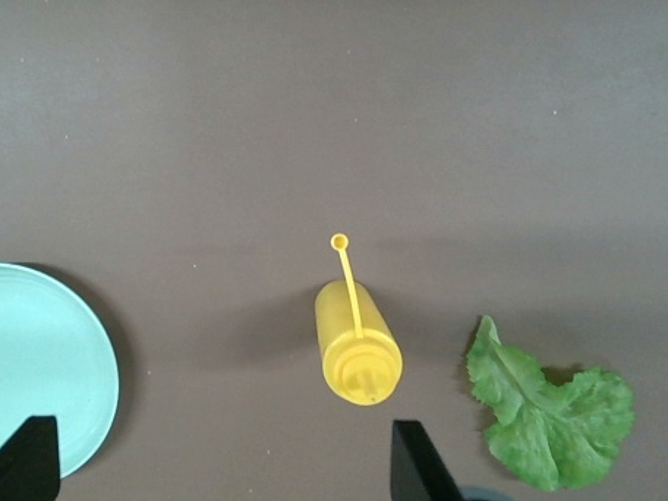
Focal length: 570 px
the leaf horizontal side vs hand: right
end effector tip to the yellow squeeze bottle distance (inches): 7
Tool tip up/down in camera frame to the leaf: down
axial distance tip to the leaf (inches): 11
